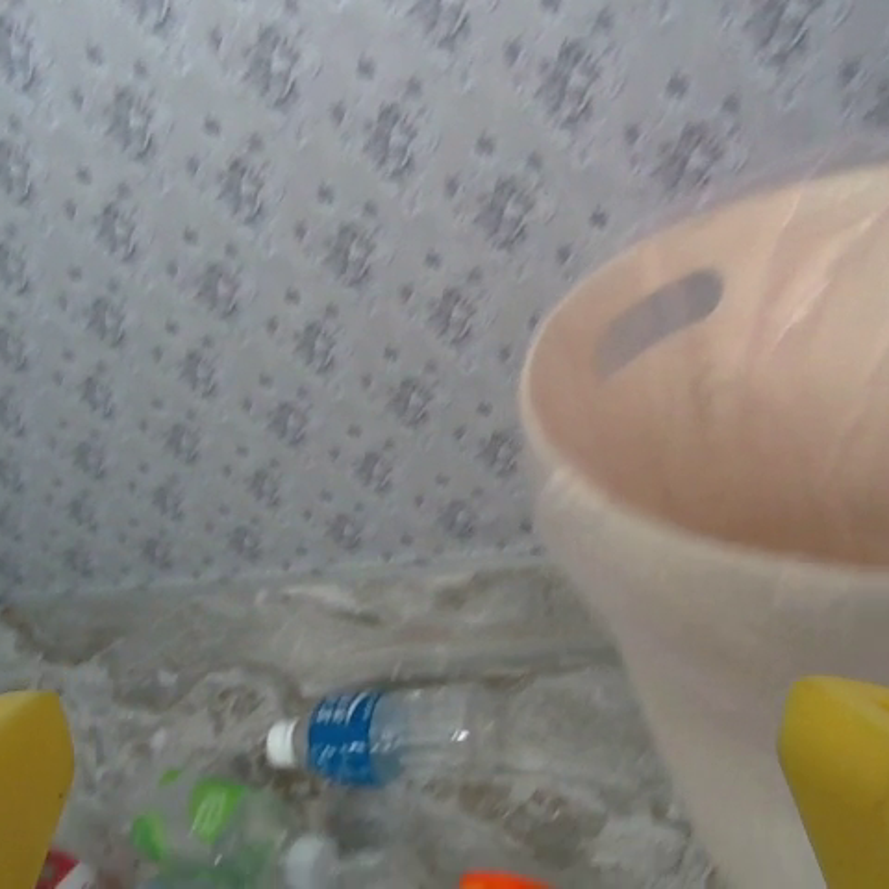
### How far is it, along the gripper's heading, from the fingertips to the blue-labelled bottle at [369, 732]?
Estimated 27.9 cm.

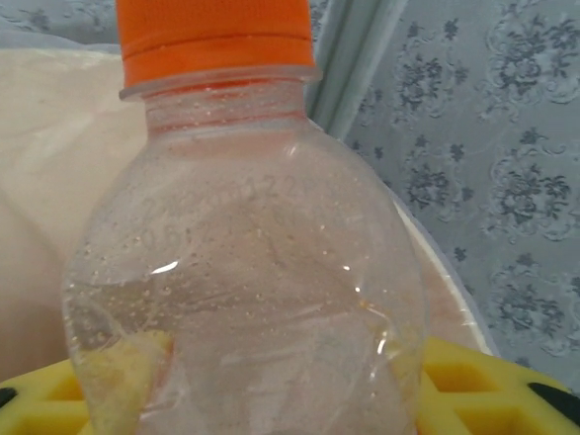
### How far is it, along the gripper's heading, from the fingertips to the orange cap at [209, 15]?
Estimated 1.7 cm.

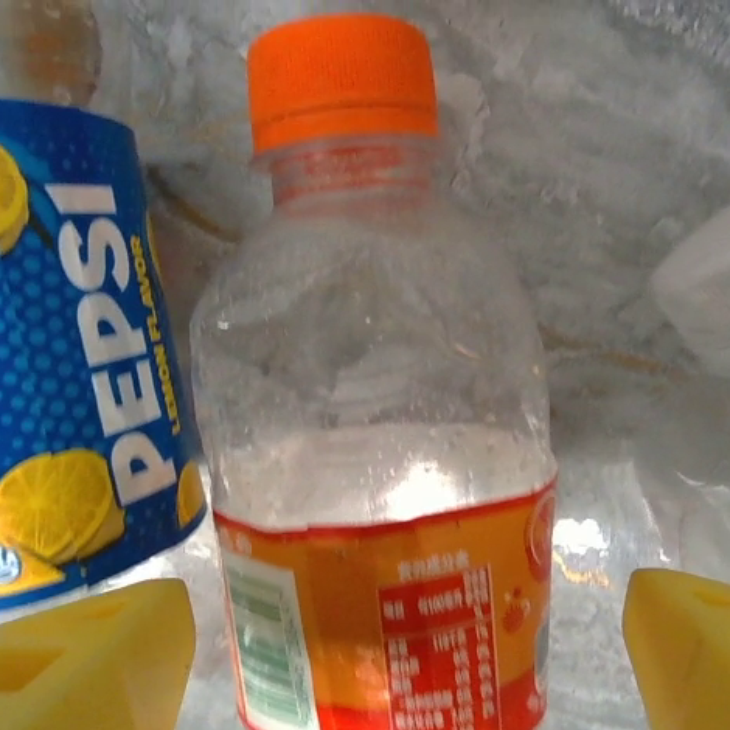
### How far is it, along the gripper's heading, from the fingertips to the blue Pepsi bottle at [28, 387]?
Estimated 1.3 cm.

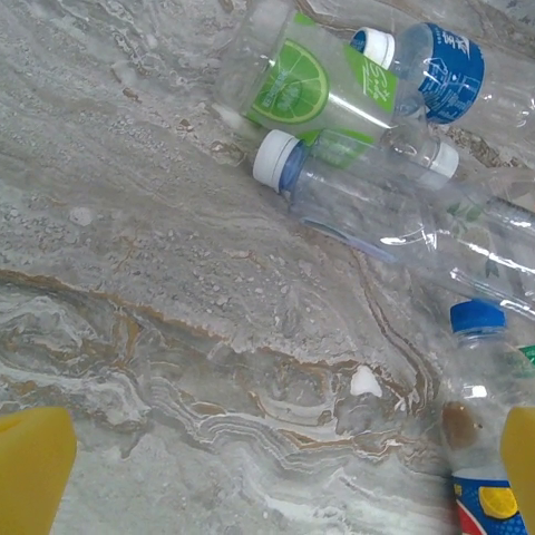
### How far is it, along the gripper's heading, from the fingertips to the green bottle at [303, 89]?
Estimated 18.6 cm.

